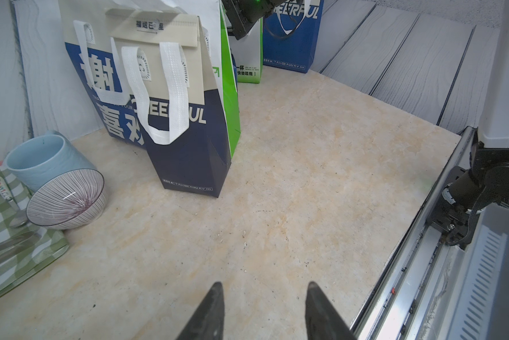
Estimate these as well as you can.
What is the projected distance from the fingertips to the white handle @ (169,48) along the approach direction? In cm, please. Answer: Roughly 19.3 cm.
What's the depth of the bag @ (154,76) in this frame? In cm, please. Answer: Roughly 24.8 cm.
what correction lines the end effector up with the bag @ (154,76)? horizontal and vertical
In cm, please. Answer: Left: 13.5 cm, then up: 8.4 cm.
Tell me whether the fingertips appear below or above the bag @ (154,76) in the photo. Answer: Below.
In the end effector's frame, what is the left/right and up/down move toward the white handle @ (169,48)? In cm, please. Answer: Left: 10.1 cm, then up: 11.1 cm.
